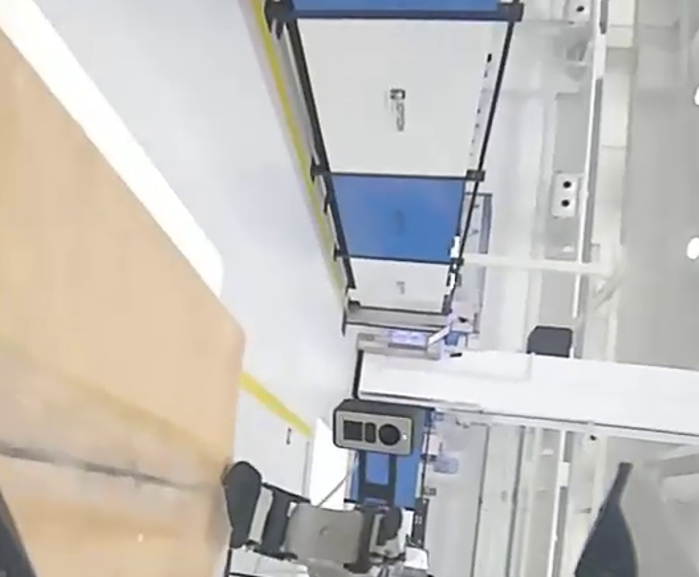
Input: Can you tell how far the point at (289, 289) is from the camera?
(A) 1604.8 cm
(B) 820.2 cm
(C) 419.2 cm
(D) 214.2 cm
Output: C
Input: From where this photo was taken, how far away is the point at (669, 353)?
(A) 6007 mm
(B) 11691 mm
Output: A
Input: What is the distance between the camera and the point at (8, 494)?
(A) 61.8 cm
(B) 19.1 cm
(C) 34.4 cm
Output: B
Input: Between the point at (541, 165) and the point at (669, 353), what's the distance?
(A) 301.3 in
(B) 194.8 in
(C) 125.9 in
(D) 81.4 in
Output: D
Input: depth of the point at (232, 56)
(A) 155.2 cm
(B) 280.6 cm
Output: B
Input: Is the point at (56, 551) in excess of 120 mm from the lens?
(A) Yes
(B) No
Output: A
